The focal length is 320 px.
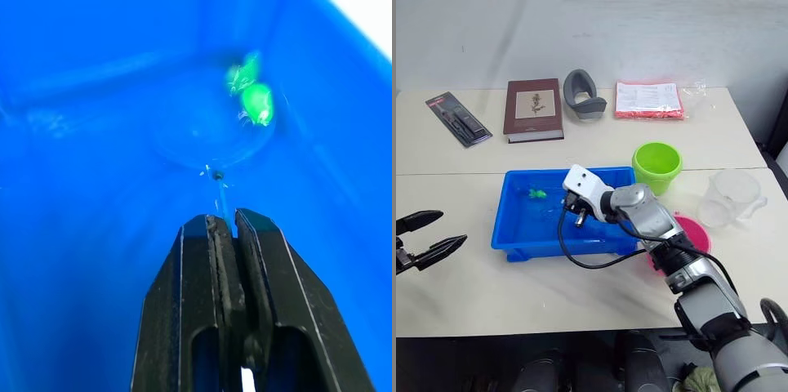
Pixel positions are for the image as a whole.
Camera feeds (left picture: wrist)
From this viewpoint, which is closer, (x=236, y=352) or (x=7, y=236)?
(x=236, y=352)

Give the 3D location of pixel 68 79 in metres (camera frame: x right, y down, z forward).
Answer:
(-0.064, -0.058, 0.160)

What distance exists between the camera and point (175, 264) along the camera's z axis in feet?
0.221

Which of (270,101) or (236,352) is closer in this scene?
(236,352)

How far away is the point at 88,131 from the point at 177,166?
0.163 ft

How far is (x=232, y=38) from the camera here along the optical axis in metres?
0.174

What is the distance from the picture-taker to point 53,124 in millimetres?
162

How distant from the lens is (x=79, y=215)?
0.142 meters

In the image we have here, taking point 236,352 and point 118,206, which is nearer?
point 236,352

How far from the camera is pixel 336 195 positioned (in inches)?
6.13

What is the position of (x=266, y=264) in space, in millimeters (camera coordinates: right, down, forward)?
(14, 14, 64)

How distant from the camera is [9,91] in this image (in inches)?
6.04

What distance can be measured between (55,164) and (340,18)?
14.1 centimetres

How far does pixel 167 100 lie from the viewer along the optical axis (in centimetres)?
17.4

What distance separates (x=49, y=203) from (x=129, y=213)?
36 mm

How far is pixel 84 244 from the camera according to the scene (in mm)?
135

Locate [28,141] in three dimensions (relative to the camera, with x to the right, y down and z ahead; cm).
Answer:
(-8.2, -2.7, 15.8)

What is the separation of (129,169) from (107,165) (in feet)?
0.036

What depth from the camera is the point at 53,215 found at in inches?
5.57

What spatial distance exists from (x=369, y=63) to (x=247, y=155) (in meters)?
0.066

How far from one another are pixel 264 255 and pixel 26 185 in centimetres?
12.4
